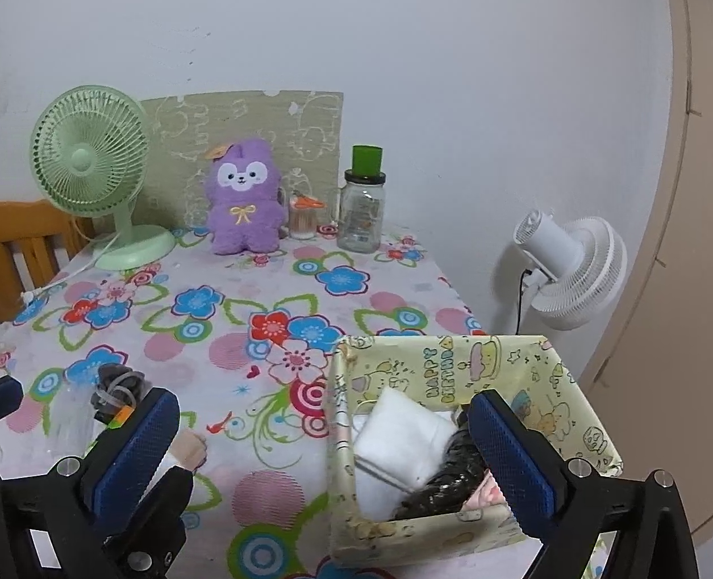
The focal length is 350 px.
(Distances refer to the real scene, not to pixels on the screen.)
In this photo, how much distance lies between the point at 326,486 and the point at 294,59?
0.68m

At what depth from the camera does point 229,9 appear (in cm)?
47.4

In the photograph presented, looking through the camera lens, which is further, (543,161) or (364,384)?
(543,161)

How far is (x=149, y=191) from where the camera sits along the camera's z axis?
2.063ft

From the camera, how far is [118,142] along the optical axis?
386mm

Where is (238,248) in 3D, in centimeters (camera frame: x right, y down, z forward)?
(-20.5, -7.2, 58.8)

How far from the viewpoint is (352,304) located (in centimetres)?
49.0

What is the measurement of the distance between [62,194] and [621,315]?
157.7 cm

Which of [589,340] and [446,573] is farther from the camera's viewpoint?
[589,340]

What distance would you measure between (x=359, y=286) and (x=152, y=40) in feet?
2.06

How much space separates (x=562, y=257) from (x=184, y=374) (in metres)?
0.75

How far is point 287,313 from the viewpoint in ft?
1.49

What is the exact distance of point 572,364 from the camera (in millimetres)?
1198

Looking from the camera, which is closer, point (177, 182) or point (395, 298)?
point (395, 298)

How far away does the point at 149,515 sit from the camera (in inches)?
2.84

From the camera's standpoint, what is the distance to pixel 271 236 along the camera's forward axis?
1.961 feet

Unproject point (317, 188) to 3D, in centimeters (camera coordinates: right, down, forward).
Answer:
(-7.8, -21.1, 70.7)
